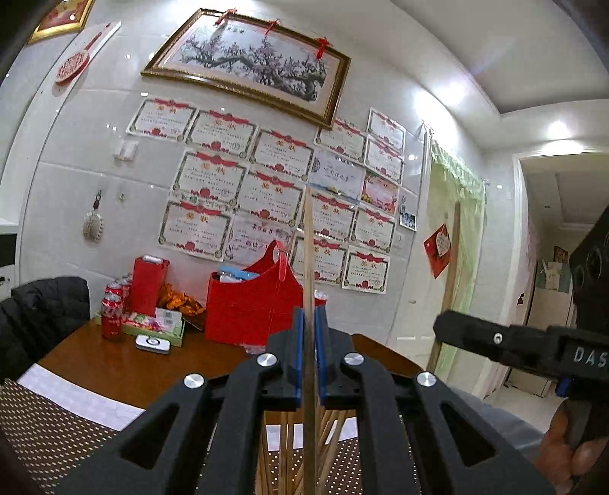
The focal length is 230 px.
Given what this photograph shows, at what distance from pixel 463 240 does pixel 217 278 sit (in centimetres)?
170.2

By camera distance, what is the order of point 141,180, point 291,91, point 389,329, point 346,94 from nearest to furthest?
point 141,180 → point 291,91 → point 346,94 → point 389,329

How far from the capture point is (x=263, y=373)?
74 millimetres

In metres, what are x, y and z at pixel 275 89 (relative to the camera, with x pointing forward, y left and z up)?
(0.871, 0.144, 0.760)

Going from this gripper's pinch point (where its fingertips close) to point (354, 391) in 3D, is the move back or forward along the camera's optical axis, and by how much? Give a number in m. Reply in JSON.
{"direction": "back", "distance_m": 0.061}

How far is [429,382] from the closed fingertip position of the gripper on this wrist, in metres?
0.08

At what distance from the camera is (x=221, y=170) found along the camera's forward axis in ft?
2.75

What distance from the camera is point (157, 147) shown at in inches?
28.50

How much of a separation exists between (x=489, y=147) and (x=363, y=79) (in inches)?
63.29

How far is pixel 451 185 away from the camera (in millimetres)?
1395

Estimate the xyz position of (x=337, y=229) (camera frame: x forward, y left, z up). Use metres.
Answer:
(1.050, -0.142, 0.119)

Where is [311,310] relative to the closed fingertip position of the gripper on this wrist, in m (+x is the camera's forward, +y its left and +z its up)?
(-0.009, -0.003, 0.005)

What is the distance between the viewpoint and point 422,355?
1.55 meters

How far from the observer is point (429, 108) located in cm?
131.9

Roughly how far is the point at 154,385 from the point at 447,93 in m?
2.32

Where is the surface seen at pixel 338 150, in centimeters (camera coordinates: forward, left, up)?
(102.8, -15.2, 49.9)

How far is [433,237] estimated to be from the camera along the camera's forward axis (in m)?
1.49

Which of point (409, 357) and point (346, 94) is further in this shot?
point (409, 357)

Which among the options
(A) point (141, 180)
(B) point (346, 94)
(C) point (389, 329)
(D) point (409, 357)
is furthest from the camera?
(D) point (409, 357)

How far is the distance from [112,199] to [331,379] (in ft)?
3.33

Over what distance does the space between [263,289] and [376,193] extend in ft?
2.51

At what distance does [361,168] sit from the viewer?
1086 mm

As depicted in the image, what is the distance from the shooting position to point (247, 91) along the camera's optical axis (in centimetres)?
81.9

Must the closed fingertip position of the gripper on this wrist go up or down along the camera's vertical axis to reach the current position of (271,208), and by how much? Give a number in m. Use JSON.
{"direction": "up", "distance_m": 0.222}

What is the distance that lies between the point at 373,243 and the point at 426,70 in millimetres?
1412

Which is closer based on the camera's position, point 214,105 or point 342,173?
point 214,105

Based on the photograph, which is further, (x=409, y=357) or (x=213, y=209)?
(x=409, y=357)
